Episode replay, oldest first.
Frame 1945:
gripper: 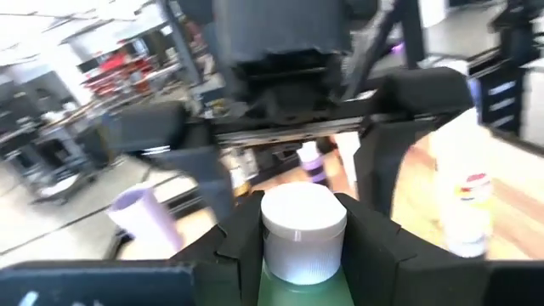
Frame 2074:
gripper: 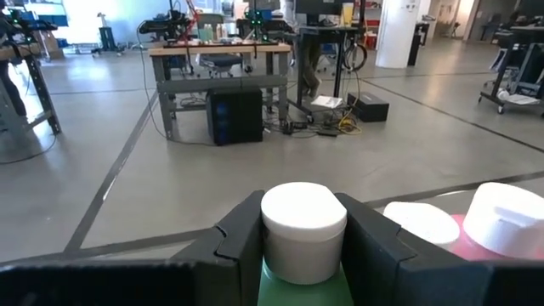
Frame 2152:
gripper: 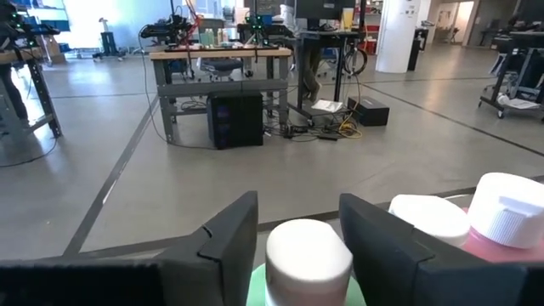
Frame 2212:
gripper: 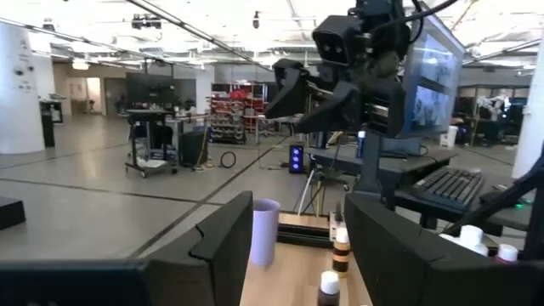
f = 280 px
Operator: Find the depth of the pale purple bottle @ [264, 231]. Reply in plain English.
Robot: The pale purple bottle @ [264, 231] appears at a camera distance of 0.59 m.
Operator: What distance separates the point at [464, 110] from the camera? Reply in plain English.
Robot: The camera is separated from the point at [464, 110] by 5.21 m.
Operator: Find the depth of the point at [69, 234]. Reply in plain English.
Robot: Seen from the camera, the point at [69, 234] lies at a depth of 2.29 m.
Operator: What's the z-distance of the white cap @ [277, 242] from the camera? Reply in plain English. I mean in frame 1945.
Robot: Seen from the camera, the white cap @ [277, 242] lies at a depth of 0.08 m.
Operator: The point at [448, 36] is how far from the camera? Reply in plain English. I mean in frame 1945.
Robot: The estimated depth of the point at [448, 36] from the camera is 2.99 m.
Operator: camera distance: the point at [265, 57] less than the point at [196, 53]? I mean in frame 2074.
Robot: no
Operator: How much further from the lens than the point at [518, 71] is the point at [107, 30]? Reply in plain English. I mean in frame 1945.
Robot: Compared with the point at [518, 71], the point at [107, 30] is farther from the lens by 3.96 m.
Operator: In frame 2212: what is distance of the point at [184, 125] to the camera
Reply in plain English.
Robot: The distance from the camera to the point at [184, 125] comes out to 4.82 m.
